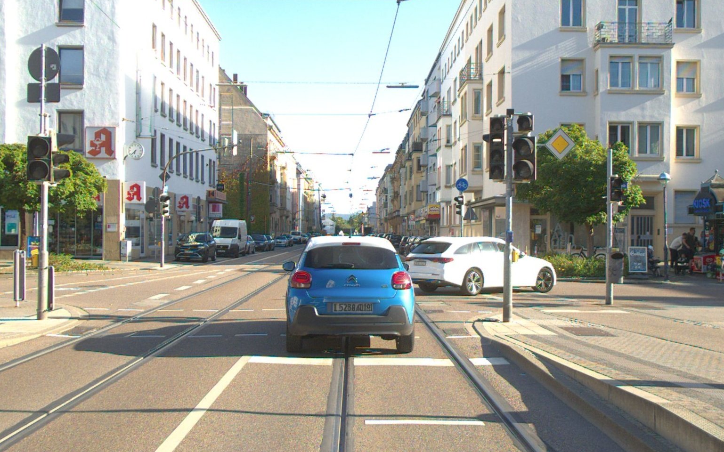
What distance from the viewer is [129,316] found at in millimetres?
14613

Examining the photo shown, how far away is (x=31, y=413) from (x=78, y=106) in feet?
115

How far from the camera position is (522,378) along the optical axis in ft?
27.2

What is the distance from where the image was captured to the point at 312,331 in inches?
364

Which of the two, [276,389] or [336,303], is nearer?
[276,389]

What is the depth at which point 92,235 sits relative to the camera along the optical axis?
157ft

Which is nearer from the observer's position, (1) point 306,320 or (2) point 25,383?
(2) point 25,383

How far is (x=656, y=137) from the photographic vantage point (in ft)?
128

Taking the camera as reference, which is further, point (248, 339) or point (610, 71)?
point (610, 71)

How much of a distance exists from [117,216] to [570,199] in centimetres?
2264

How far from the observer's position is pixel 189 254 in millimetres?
41960

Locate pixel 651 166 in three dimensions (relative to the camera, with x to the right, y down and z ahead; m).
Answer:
(14.73, -2.86, 38.45)

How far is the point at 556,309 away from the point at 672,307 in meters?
2.98

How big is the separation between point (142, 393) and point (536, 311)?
10113 mm

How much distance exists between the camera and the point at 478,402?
7125 mm

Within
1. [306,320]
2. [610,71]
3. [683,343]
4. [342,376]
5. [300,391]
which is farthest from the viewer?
[610,71]

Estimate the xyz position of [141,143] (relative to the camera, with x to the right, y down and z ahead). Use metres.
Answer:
(-12.30, -4.36, 42.62)

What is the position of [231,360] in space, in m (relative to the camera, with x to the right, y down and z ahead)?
(-1.59, 1.56, 9.28)

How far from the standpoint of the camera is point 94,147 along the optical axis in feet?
127

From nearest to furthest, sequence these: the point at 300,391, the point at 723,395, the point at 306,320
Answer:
the point at 723,395 < the point at 300,391 < the point at 306,320

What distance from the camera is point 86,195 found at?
31.0 metres

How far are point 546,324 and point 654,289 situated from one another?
11.6m

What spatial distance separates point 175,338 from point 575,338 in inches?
233
